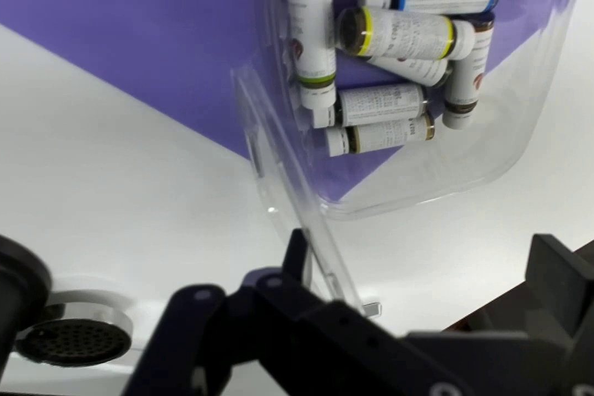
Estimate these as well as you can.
Give an estimate of the overall length of the bottles. Use centimetres. Use a full sentence.
A ruler laid along the bottles would read about 7.7 cm.
Would a 4.4 cm slot accommodate the bottles widthwise? Write 1 for yes and 0 for no.
1
The bottles or the bowl: which one is farther away from the camera? Use a full sentence.
For the bottles versus the bowl, the deeper object is the bowl.
